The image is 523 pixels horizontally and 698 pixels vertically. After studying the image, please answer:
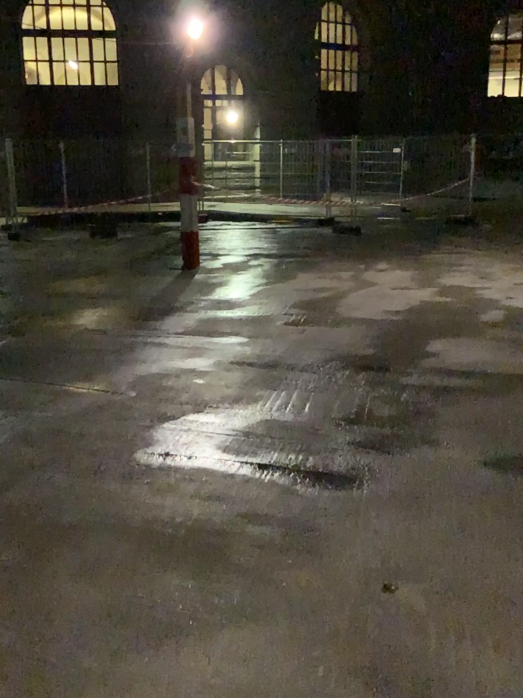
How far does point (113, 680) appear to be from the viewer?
7.05 ft

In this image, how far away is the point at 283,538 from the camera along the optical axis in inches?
118

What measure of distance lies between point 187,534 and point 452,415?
79.3 inches

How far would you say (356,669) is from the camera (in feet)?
7.21

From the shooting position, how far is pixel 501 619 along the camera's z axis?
8.01 feet

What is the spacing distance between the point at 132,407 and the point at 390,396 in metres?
1.51

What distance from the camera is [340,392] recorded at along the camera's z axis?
16.2ft

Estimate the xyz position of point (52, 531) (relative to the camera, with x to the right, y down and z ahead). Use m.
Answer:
(-0.78, 0.67, 3.04)

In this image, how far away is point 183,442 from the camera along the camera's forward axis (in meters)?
4.06

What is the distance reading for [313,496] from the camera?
3.40 metres

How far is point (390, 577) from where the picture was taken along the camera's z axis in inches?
107

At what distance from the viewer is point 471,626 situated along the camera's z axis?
7.87ft

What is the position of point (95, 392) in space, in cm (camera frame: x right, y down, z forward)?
(-100, 26, 491)

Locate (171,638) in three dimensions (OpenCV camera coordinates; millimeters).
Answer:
(-258, 830, 2347)
